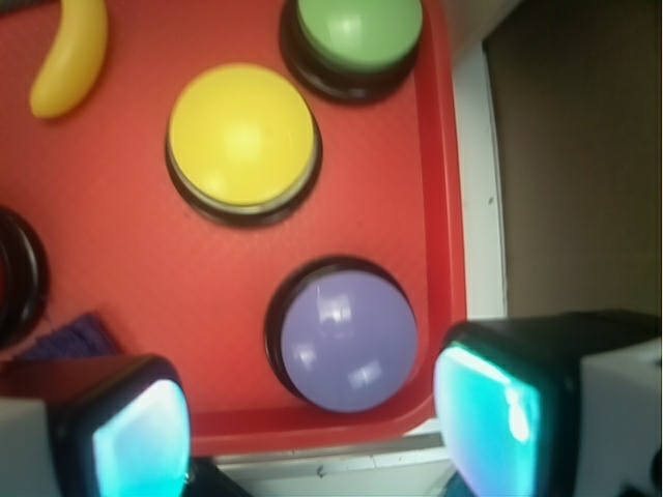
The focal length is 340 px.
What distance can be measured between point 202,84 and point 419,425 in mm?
220

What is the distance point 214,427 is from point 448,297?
15.4 cm

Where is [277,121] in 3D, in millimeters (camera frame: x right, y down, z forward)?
(-18, -64, 165)

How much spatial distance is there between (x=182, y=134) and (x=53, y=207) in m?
0.094

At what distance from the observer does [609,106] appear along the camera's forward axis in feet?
0.489

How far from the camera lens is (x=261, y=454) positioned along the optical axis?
0.197 m

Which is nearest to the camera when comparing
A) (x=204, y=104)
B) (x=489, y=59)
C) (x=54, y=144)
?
(x=204, y=104)

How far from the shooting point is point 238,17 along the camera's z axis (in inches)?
7.95

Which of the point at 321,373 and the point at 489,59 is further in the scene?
the point at 489,59

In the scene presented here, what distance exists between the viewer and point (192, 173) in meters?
0.160

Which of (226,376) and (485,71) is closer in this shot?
(226,376)

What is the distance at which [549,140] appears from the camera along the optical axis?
0.188m

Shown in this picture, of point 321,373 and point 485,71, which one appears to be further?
point 485,71

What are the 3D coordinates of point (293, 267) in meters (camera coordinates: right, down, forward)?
(-0.013, 0.008, 0.204)

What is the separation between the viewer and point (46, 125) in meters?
0.185

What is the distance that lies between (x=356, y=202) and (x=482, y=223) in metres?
0.089

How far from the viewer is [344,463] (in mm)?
206

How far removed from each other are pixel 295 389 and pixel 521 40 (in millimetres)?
246

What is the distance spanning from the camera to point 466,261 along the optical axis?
0.223m

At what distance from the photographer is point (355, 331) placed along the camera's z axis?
0.169m

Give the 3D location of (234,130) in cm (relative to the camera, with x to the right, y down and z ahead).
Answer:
(-3.8, -5.8, 16.1)

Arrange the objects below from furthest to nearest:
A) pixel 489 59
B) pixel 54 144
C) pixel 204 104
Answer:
1. pixel 489 59
2. pixel 54 144
3. pixel 204 104

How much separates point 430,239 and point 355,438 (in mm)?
126
